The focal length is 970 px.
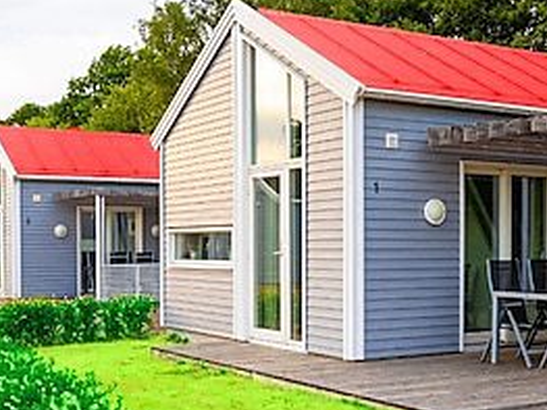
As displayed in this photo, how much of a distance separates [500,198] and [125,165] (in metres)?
15.2

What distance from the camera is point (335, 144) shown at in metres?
11.3

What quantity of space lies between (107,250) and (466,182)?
1292 centimetres

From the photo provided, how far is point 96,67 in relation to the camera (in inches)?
2248

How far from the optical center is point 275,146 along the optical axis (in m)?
12.6

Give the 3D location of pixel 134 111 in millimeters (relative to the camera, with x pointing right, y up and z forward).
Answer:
(-5873, 3918, 41249)

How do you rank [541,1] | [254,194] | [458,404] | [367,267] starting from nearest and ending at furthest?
[458,404], [367,267], [254,194], [541,1]

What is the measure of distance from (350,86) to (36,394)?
644 centimetres

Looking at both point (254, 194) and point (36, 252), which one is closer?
point (254, 194)

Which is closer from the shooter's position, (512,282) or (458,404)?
(458,404)

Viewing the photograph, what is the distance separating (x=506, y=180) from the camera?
1221 centimetres

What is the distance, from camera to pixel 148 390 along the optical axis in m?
9.64

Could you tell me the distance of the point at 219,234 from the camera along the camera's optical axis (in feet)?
45.8

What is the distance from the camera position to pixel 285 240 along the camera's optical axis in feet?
40.1

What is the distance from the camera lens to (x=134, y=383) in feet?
33.2

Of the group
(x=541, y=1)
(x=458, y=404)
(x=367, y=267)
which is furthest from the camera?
(x=541, y=1)

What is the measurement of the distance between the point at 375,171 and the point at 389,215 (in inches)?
21.1

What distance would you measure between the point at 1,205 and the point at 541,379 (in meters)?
18.5

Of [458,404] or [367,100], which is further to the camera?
[367,100]

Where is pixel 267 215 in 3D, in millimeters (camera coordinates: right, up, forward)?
(-84, -140, 12784)

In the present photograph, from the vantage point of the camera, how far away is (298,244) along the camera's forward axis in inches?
475

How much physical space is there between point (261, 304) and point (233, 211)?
137 centimetres

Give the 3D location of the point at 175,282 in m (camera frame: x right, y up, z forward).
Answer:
(-1.53, -1.20, 15.11)
